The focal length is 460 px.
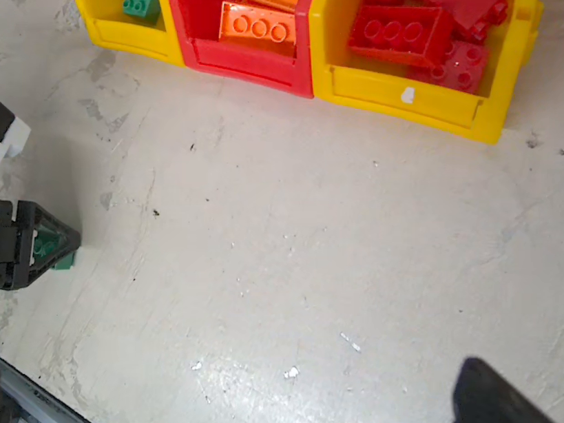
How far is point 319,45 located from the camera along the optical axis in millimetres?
300

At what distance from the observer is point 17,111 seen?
0.502 metres

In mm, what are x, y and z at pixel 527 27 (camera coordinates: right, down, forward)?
(124, -90, 244)

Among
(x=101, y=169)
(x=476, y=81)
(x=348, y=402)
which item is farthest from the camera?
(x=101, y=169)

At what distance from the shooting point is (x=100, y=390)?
42.6cm

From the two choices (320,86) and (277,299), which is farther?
(277,299)

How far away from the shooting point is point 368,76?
1.002ft

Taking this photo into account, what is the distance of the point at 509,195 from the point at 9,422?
1.568ft

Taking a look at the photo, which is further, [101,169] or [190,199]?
[101,169]

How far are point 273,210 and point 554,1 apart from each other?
0.769 ft

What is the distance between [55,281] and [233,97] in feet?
0.822

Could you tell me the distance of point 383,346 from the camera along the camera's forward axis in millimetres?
340

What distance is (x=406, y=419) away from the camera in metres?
0.333

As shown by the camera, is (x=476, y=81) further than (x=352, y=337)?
No

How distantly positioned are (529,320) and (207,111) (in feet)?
0.891

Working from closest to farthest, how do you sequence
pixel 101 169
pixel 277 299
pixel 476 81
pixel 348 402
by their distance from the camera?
pixel 476 81 < pixel 348 402 < pixel 277 299 < pixel 101 169

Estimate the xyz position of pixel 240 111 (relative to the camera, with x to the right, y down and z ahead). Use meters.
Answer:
(-0.038, -0.082, 0.393)

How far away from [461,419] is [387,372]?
9.48 inches

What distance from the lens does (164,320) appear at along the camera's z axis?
0.406 metres

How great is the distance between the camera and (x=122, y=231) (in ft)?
1.412

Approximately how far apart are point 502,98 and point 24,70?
50.1cm

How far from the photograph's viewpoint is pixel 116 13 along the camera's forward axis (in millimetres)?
427

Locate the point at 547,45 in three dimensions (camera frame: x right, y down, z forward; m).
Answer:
(0.169, -0.102, 0.310)
